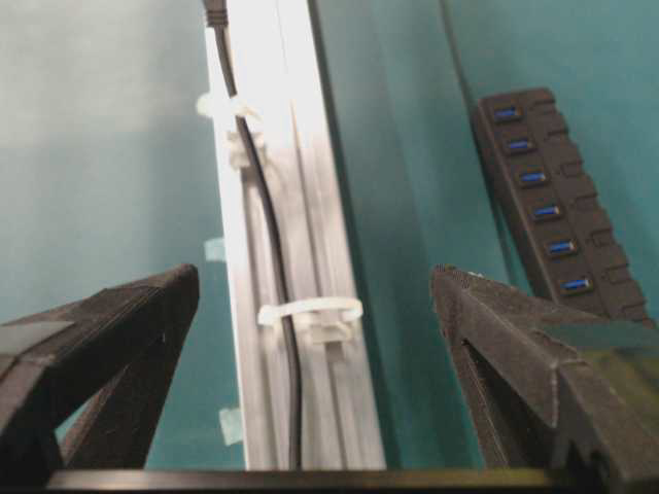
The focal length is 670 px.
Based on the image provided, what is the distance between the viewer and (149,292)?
0.395ft

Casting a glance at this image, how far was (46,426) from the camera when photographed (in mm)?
83

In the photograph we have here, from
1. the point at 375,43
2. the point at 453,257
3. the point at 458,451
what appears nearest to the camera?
the point at 458,451

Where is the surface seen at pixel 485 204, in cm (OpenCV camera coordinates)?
(8.7, -2.9, 36.5)

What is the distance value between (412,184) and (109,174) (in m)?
0.166

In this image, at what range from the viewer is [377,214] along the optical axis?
361 mm

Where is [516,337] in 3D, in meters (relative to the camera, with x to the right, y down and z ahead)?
(0.028, 0.012, 0.098)

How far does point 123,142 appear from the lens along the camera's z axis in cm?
37.4

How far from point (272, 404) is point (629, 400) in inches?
9.33

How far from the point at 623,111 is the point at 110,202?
0.978 feet

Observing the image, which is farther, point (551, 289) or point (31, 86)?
point (31, 86)

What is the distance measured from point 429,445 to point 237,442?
90 mm

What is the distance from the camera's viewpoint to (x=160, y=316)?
12.6cm

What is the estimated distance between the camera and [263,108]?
1.190ft

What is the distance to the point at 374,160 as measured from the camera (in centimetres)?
37.4

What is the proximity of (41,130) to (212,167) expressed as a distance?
0.328 ft

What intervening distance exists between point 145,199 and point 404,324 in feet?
0.503

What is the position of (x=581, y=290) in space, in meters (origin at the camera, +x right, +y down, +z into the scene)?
(0.126, 0.016, 0.329)

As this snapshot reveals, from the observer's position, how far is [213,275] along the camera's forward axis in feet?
1.132

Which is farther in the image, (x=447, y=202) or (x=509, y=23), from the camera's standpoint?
(x=509, y=23)

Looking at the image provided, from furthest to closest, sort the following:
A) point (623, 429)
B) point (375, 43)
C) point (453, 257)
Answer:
1. point (375, 43)
2. point (453, 257)
3. point (623, 429)

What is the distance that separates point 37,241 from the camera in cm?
35.0
